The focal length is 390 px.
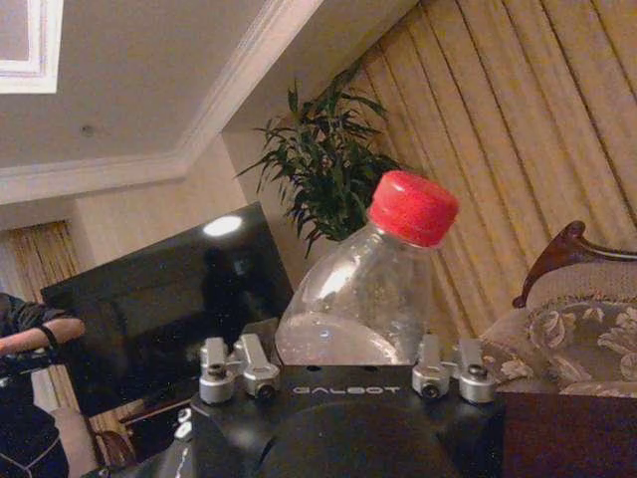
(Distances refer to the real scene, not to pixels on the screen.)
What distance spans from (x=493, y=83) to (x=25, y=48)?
2.381m

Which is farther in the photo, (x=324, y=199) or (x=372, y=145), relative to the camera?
(x=372, y=145)

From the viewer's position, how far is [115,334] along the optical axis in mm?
2654

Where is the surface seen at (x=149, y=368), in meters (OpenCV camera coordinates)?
(-1.108, 0.858, 2.610)

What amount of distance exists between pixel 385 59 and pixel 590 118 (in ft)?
4.219

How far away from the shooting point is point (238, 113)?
8.795 feet

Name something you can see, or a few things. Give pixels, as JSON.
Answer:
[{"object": "bottle", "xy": [363, 289]}]

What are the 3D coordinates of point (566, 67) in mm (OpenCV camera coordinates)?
(1207, -835, 1843)

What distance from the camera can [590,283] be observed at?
57.46 inches

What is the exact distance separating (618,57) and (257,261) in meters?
2.129

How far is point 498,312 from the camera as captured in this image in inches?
94.71

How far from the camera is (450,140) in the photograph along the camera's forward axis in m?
2.378

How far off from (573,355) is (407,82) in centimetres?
186.7

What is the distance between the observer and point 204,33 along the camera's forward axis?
2.126 meters

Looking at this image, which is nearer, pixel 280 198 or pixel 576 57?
pixel 576 57

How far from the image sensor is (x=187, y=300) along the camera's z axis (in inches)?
102.17

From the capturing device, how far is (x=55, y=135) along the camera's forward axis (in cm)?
248.3

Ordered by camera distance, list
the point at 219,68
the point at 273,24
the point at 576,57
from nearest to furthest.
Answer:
the point at 576,57 < the point at 273,24 < the point at 219,68
